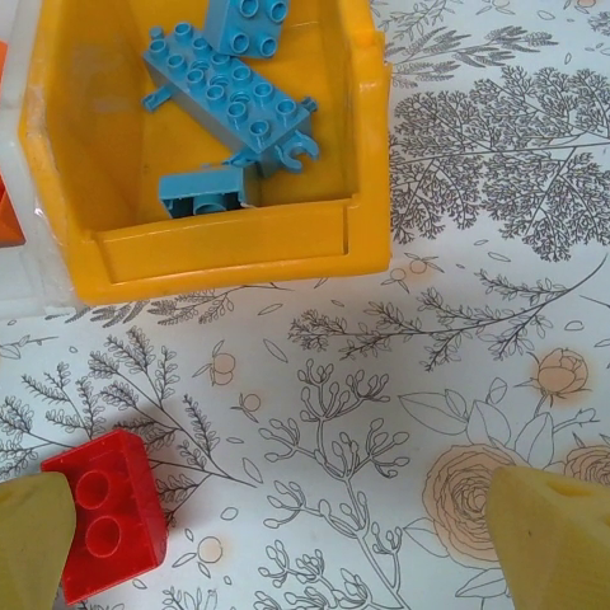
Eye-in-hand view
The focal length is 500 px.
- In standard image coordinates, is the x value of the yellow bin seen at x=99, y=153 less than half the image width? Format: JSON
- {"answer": "yes"}
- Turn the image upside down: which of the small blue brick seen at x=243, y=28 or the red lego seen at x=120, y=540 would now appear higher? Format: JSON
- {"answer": "the red lego"}
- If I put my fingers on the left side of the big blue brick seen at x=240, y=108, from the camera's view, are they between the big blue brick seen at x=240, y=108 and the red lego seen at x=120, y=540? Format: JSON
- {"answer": "yes"}
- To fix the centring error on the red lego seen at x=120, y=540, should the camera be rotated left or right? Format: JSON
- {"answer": "left"}
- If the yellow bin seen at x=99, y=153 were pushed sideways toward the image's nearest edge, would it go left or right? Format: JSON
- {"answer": "left"}
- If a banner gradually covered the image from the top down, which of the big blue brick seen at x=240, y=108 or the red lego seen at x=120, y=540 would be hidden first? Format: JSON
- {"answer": "the big blue brick"}
